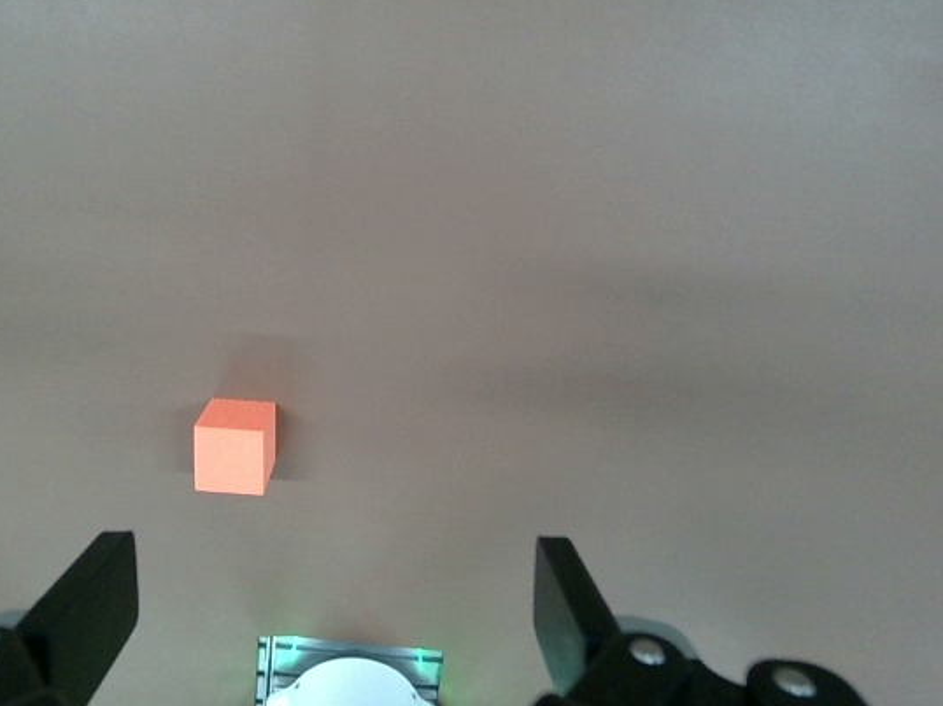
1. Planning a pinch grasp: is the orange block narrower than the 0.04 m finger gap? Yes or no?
no
